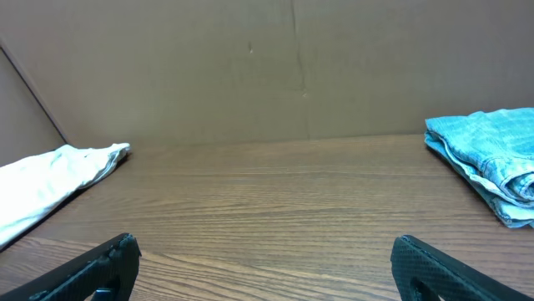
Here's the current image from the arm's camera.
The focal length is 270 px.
need to line the fingers up with the denim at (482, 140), which way, left or right? Right.
Would moving the gripper 200 mm in its pointing direction leave it still before the denim? Yes.
